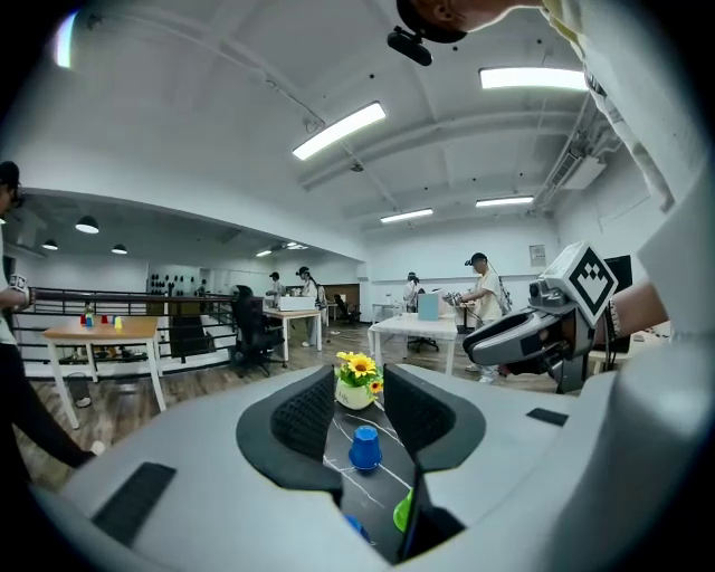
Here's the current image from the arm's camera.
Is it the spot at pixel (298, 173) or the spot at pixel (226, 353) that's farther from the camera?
spot at pixel (298, 173)

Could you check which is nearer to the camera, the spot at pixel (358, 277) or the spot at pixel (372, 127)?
spot at pixel (372, 127)

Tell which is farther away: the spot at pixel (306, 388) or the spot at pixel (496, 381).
spot at pixel (496, 381)

